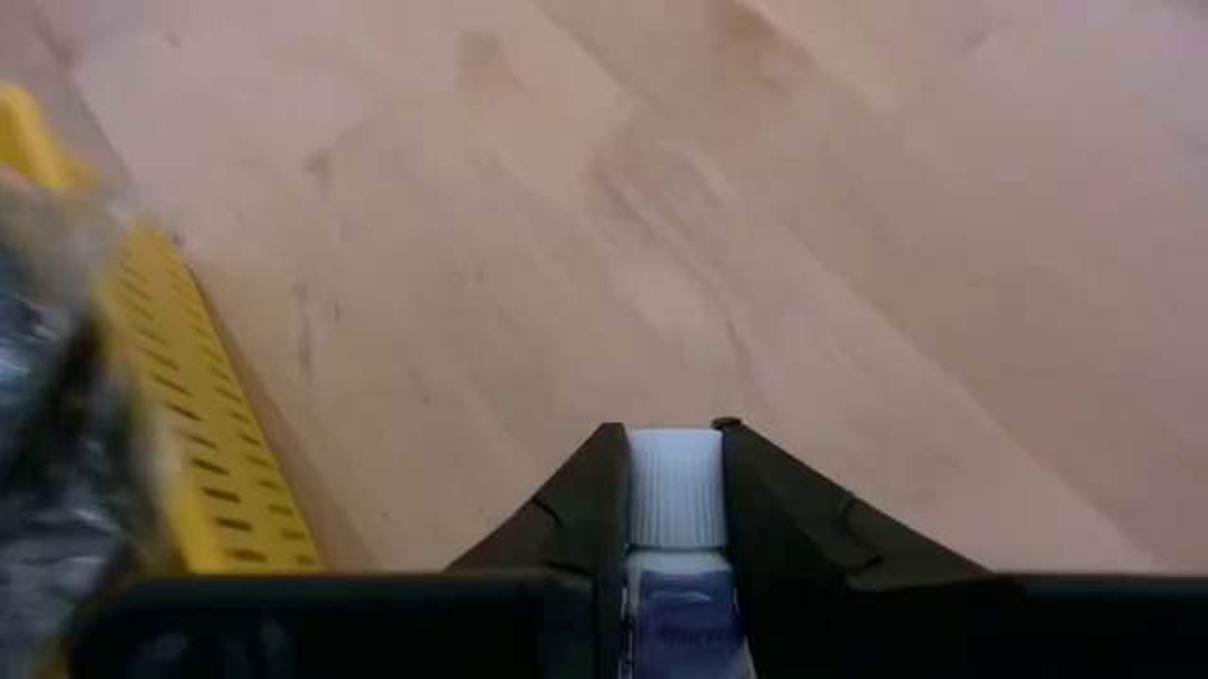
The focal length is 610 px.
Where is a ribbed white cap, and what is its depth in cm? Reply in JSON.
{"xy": [674, 480], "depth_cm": 9.1}
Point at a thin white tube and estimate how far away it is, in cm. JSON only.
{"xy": [674, 519], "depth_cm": 8.8}
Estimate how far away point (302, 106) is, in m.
0.20
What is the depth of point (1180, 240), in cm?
15.0
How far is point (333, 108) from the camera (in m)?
0.20
